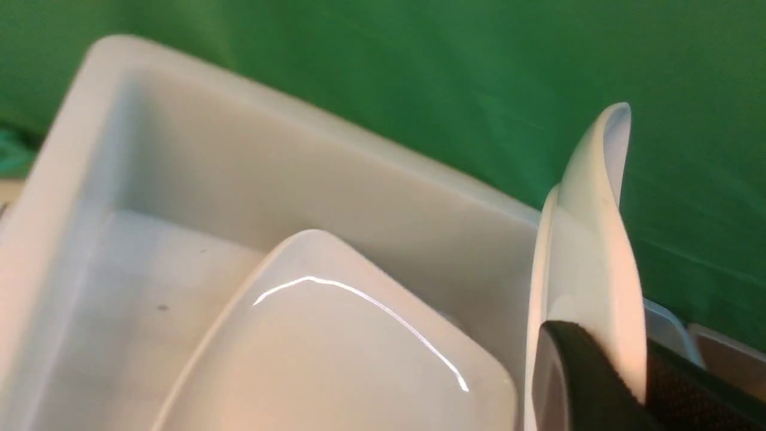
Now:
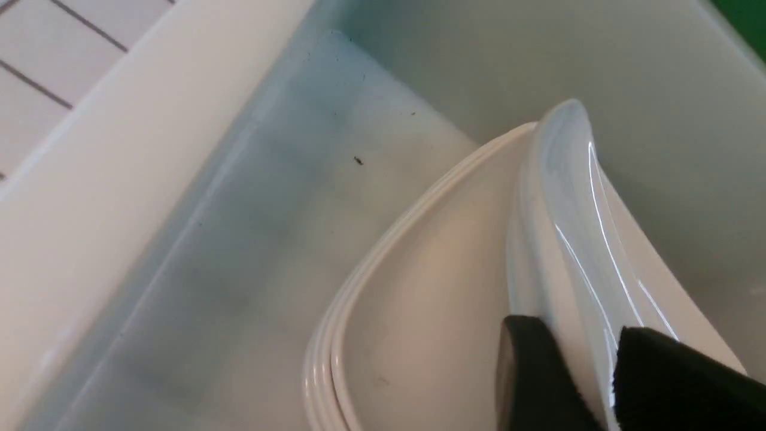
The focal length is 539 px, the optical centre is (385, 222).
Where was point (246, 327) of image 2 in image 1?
out of view
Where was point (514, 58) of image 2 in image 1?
[256, 202]
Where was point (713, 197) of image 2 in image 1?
[433, 249]
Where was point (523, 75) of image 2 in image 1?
[268, 209]
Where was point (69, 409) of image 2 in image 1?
out of view
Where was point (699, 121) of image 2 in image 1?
[394, 211]
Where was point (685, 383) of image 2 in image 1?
on the gripper
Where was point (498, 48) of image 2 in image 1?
[242, 198]
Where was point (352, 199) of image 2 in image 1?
[162, 337]
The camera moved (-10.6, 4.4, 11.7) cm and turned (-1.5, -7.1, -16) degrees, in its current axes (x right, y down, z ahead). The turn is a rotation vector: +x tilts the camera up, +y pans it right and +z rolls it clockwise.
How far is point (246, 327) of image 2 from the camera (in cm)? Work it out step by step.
Match in image 1: out of view, so can't triangulate
Depth ≈ 22.2 cm
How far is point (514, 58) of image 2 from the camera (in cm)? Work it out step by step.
Match in image 1: (256, 202)
Lens distortion: small
Corrected for the turn = (256, 202) rotated by (1.5, 7.1, 16) degrees = (336, 164)
Parallax in x = 336 - 514 = -178 px
Pixels from centre = 336 - 385 = -49 px
Depth = (focal length * move right - pixels from centre * move ahead) / parallax = (539 * (-10.6) - (-49) * 11.7) / (-178) = (-5713.4 - (-573.3)) / (-178) = -5140.1 / (-178) = 28.9 cm
